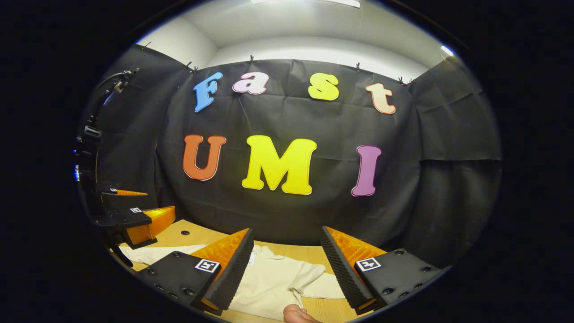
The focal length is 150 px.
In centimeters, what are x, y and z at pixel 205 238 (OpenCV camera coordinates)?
(-46.1, 46.5, 61.3)

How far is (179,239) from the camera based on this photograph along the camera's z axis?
512 millimetres

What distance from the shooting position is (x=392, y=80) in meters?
0.734

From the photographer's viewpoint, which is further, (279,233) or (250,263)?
(279,233)

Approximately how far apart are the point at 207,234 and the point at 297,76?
125.7cm

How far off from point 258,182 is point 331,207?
417mm

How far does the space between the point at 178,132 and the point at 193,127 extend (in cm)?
13.2

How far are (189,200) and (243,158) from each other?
0.471 metres

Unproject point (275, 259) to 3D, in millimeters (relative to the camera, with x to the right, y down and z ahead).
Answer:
(-54, 491, 532)

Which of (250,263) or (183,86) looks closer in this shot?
(250,263)

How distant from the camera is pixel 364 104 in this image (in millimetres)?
751

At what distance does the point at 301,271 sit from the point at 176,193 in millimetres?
894

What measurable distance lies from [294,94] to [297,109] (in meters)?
0.125

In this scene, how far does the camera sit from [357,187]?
716 millimetres

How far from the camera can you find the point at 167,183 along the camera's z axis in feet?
2.374

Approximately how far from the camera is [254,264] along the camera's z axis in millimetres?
465

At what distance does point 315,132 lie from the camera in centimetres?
74.9

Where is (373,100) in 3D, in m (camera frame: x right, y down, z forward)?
(0.573, -0.489, 0.739)

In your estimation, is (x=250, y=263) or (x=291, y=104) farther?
(x=291, y=104)

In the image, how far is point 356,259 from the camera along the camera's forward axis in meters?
0.070

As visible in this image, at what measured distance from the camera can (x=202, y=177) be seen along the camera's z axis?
72.4 cm
